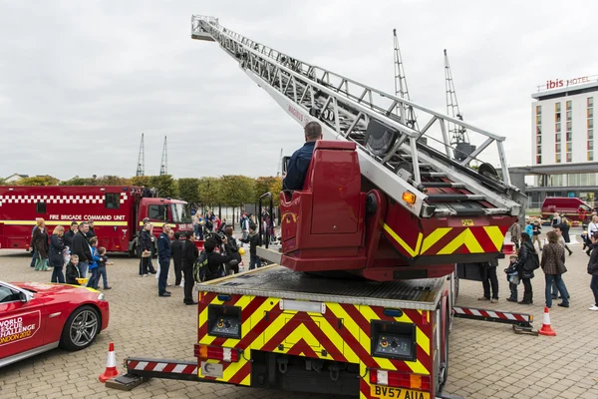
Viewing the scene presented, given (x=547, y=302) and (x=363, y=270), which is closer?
(x=363, y=270)

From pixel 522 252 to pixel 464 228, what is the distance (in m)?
6.68

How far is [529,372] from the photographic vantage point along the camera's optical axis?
5859mm

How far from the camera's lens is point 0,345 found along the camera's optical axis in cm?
534

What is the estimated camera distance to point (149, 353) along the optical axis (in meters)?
6.43

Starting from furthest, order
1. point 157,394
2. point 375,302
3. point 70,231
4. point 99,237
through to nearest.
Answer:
point 99,237, point 70,231, point 157,394, point 375,302

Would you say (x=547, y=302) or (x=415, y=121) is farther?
(x=547, y=302)

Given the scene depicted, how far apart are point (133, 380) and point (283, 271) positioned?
2277 millimetres

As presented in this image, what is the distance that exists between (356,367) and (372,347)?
36cm

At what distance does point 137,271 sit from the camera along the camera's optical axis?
14.4m

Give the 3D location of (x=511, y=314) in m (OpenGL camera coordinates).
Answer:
(3.83, -2.07, -7.68)

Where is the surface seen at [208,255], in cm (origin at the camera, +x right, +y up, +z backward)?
(-178, -111, -844)

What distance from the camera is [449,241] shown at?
160 inches

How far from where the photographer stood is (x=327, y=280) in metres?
5.07

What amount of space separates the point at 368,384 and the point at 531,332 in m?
5.06

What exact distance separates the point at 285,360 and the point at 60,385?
309 centimetres

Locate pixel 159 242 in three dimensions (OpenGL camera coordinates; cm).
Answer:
(-363, -113, -1112)

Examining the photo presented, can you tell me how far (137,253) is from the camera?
17.2m

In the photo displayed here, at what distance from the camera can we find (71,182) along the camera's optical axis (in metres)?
58.9

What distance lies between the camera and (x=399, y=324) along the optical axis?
3.93 meters

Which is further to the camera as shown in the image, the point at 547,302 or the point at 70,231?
the point at 70,231

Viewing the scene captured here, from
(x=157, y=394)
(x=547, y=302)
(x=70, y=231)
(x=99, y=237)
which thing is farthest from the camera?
(x=99, y=237)

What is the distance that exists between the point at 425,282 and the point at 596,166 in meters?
63.5
